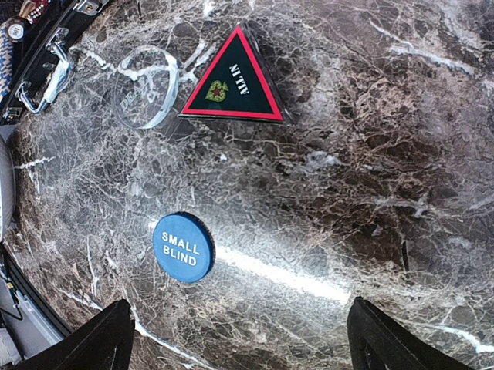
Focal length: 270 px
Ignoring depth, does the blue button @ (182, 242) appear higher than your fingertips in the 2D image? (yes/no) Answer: Yes.
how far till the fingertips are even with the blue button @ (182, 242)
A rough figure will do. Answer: About 0.07 m along the axis.
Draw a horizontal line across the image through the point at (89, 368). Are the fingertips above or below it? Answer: In the image, the fingertips are above the point at (89, 368).
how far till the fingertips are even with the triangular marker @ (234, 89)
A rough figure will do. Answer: About 0.08 m along the axis.
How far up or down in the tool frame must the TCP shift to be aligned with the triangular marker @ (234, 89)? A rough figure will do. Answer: You'd move 0.08 m up.
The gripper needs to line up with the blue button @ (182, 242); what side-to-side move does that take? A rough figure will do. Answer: Looks like 0.04 m to the left.
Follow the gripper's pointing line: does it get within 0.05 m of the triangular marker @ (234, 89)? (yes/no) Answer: No.
